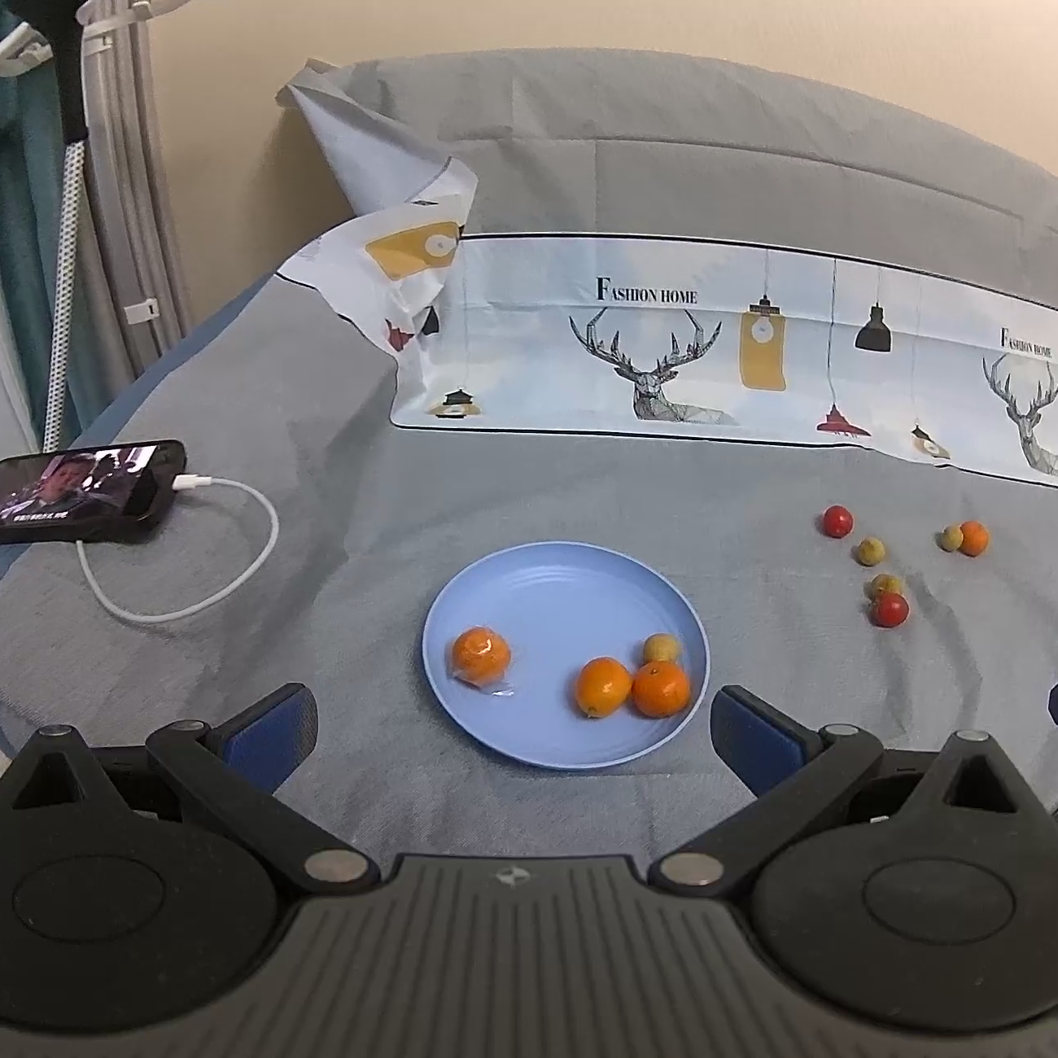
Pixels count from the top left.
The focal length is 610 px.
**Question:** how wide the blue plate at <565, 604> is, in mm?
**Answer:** 197 mm

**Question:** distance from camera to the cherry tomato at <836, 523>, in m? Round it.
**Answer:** 0.53 m.

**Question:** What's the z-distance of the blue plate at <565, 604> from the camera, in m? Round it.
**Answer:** Looks like 0.46 m.

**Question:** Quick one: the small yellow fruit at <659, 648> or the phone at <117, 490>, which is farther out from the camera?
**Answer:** I'd go with the small yellow fruit.

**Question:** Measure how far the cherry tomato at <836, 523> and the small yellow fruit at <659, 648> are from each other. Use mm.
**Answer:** Looks like 254 mm.

